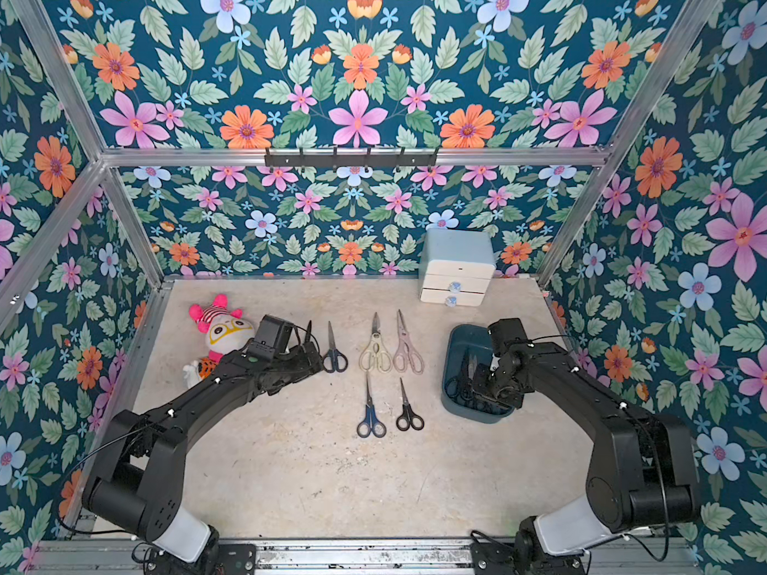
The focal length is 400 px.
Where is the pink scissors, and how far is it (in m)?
(406, 357), 1.052 m
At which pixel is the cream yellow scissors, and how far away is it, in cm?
(376, 355), 104.1 cm
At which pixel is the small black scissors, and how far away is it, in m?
(408, 419), 0.938 m
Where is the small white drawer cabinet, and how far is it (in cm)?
(455, 266), 106.0 cm
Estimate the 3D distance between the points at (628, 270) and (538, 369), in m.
0.502
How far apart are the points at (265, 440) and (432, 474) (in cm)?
37.3
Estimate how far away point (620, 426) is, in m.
0.466
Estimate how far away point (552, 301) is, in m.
1.228
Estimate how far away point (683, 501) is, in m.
0.450
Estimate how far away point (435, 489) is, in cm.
84.7
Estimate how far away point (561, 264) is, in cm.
118.6
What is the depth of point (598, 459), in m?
0.481
